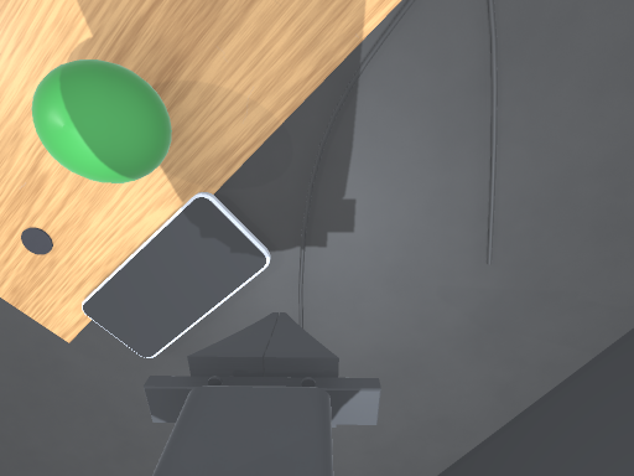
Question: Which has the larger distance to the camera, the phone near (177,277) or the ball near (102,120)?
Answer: The phone.

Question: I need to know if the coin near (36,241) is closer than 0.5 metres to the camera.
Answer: Yes.

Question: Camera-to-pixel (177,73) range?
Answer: 0.199 metres.

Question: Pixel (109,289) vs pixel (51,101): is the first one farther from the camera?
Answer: Yes.

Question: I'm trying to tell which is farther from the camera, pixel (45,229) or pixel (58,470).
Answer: Pixel (58,470).

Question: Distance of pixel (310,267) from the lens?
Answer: 0.248 metres.

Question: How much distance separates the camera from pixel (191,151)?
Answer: 0.216 metres.

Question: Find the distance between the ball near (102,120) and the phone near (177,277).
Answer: 0.124 metres.

